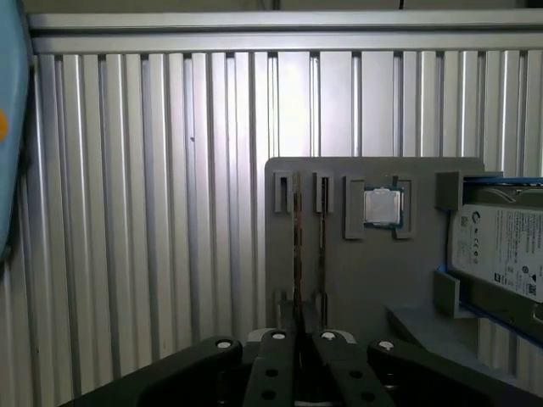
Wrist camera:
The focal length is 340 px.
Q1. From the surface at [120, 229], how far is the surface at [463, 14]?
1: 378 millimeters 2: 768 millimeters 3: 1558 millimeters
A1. 1

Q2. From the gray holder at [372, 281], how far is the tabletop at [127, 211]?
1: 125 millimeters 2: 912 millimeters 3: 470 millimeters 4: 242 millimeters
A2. 4

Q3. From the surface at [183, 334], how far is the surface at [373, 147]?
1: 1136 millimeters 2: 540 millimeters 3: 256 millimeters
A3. 3

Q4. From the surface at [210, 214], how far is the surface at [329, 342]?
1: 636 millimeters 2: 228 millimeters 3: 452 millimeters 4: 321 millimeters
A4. 2

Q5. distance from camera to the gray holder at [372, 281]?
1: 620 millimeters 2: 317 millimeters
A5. 2

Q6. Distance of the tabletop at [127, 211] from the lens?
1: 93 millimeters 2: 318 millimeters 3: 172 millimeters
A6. 2

